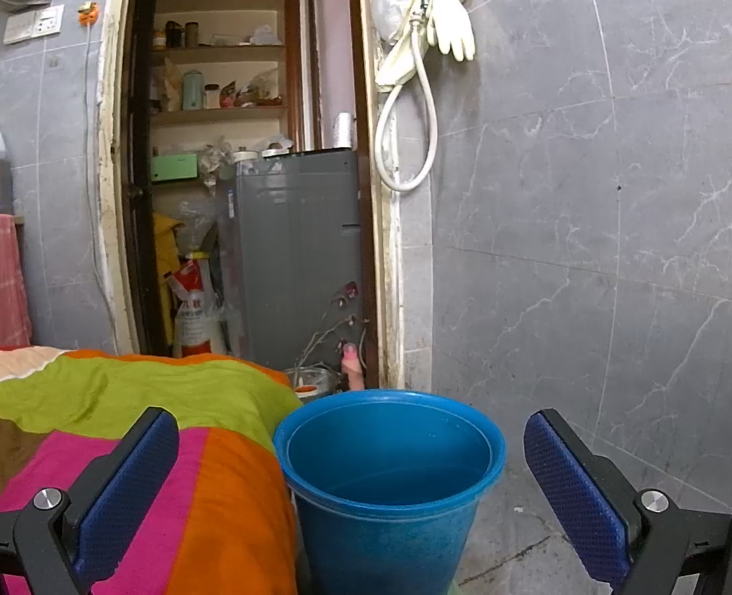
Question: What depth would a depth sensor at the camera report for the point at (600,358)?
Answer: about 64.6 cm

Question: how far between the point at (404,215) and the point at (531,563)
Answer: about 90.7 cm

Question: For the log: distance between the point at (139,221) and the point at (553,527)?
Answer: about 179.6 cm

